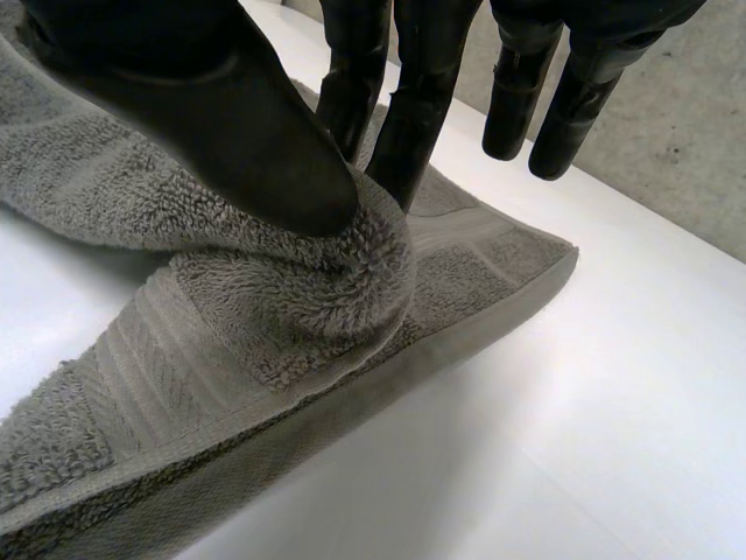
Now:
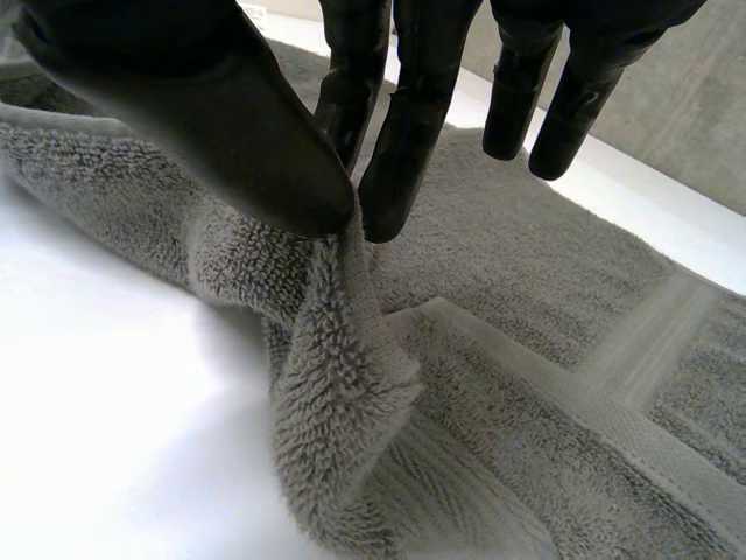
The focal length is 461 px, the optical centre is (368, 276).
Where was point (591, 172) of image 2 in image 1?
[464, 139]
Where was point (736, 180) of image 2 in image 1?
[585, 144]
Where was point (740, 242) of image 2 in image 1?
[586, 197]
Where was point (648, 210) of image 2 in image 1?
[511, 172]
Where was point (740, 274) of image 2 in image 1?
[580, 224]
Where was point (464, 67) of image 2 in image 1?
hidden
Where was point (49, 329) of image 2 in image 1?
out of view
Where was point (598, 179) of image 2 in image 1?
[469, 145]
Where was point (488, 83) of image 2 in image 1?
hidden
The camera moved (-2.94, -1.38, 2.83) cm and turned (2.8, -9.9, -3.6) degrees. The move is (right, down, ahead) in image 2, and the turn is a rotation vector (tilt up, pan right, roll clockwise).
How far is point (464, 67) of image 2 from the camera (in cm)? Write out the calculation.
Same point in image 1: hidden, so can't triangulate
Estimated depth ≈ 83.9 cm
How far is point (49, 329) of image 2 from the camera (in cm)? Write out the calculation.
Same point in image 1: out of view, so can't triangulate
Estimated depth ≈ 18.1 cm
